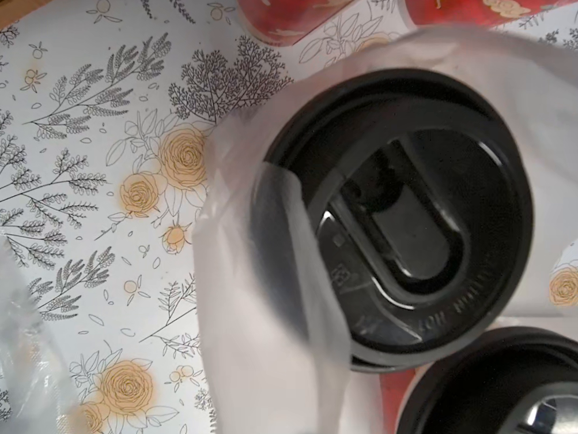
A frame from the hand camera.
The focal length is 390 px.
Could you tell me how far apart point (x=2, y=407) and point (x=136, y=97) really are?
23.9 centimetres.
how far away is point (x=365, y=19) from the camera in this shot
28.5 centimetres.
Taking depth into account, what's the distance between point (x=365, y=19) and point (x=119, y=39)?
16.8 centimetres.
